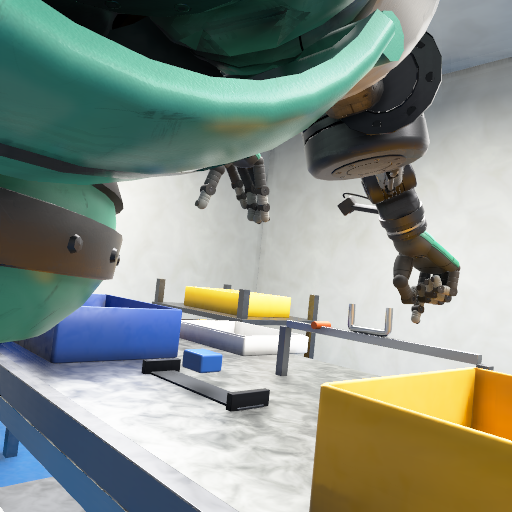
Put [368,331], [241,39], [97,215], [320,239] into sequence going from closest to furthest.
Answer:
[241,39]
[97,215]
[368,331]
[320,239]

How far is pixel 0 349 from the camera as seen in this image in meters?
1.23

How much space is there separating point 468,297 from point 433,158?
1585 mm

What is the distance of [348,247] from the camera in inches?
234.05

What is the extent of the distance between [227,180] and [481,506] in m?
6.46

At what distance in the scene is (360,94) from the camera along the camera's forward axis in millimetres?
287

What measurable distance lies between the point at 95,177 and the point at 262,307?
268.1 cm

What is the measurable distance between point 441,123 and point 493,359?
8.431 ft

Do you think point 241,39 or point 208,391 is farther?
point 208,391

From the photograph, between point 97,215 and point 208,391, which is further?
point 208,391

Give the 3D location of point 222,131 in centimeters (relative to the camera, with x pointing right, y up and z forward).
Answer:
(-0.7, 2.6, 9.7)

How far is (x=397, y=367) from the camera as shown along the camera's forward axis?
5.28m

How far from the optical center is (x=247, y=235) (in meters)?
6.95

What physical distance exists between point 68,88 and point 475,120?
5.56m

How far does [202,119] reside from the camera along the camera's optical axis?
0.296ft

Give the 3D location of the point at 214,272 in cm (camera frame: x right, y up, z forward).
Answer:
(-58.0, -23.1, 655.8)

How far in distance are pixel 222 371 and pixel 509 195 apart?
14.210ft

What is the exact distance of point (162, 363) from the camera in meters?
1.14

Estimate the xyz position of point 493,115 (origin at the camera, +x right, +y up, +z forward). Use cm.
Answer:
(242.8, 143.6, 479.7)

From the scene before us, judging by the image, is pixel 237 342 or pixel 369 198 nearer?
pixel 369 198

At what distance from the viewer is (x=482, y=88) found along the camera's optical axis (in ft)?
16.11

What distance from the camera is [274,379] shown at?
1200 millimetres

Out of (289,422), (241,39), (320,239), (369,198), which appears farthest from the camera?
(320,239)
